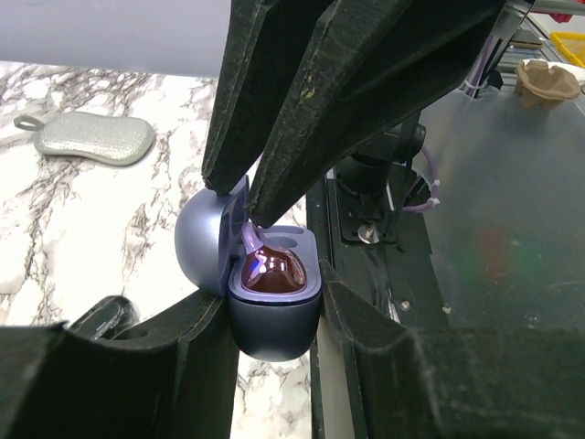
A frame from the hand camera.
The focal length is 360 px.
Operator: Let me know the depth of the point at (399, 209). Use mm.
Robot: ~480 mm
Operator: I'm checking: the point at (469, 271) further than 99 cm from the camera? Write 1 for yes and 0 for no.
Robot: 0
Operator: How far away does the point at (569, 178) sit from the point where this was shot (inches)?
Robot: ~22.0 in
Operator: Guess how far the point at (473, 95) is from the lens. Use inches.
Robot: ~26.5 in
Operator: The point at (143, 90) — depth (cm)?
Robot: ~59.4 cm
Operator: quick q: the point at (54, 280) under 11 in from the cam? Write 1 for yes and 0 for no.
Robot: 0
